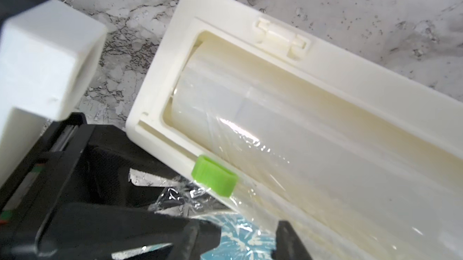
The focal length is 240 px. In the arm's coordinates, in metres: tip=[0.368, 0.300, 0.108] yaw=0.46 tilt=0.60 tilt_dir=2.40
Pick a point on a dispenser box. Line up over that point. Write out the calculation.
Dispenser box: pixel (348, 67)
Spot straight below the gripper: (261, 182)
Gap right in the image ≈ 0.049 m
Gap up in the image ≈ 0.067 m
Image right, in the arm's axes = (cos(yaw), sin(yaw)) = (cos(0.46), sin(0.46)) = (0.896, 0.444)
Image up, in the arm's axes = (-sin(yaw), cos(yaw)) = (-0.444, 0.896)
Move = gap right × image right + gap up × image up = 0.049 × (0.896, 0.444) + 0.067 × (-0.444, 0.896) = (0.014, 0.082) m
New position = tip + move = (0.368, 0.300) + (0.014, 0.082) = (0.382, 0.382) m
Distance to move = √(0.014² + 0.082²) = 0.083 m
Lined up before the move (within 0.02 m)? 0.083 ≥ 0.02, so no
